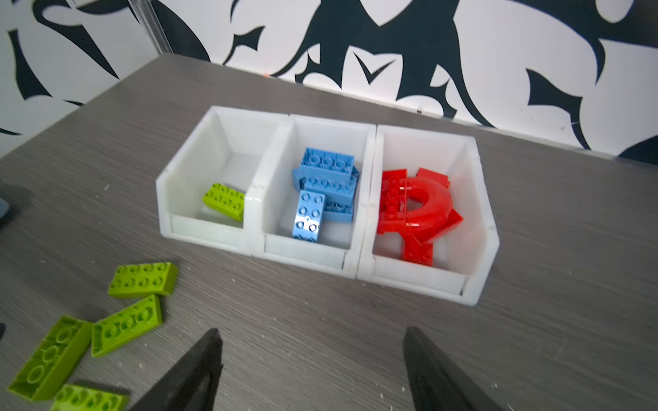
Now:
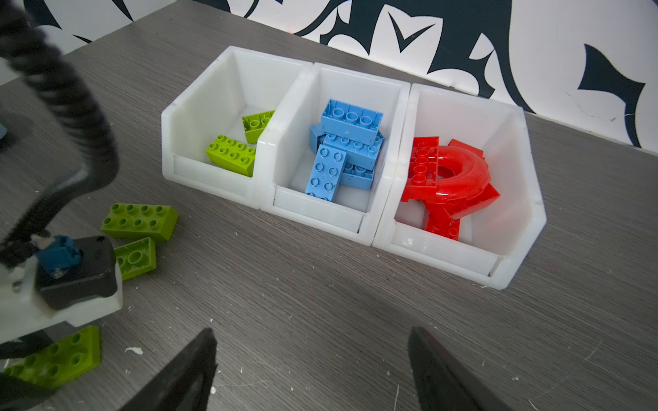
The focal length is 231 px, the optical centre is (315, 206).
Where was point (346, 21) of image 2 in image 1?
[317, 61]
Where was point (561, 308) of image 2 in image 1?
[530, 313]
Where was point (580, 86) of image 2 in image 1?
[529, 103]
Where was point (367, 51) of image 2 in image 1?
[339, 86]
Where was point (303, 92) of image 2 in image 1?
[281, 145]
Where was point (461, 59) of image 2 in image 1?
[423, 87]
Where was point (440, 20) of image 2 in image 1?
[400, 56]
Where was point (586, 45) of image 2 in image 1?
[527, 70]
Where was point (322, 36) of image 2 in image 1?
[297, 76]
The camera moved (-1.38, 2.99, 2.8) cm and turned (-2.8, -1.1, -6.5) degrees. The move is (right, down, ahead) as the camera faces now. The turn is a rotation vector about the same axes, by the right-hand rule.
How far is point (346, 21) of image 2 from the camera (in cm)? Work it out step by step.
In image 1: (317, 61)
Lens distortion: small, but non-square pixels can throw off triangulation
Depth by eye ≈ 46.3 cm
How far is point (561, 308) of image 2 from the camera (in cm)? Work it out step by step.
In image 1: (530, 313)
Lens distortion: small, but non-square pixels can throw off triangulation
Depth by eye ≈ 22.4 cm
